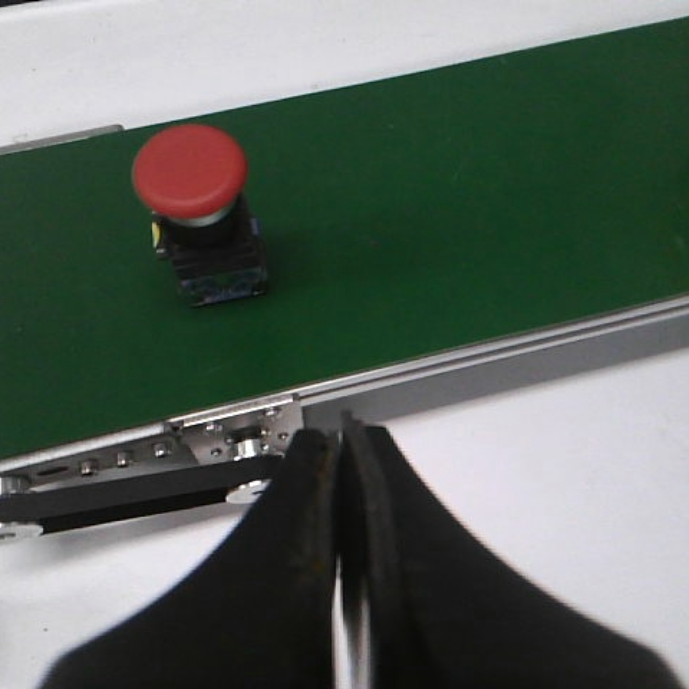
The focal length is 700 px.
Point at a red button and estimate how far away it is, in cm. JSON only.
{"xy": [190, 165], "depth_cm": 23.2}
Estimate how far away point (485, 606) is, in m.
0.065
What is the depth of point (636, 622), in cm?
30.6
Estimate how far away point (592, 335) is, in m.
0.305
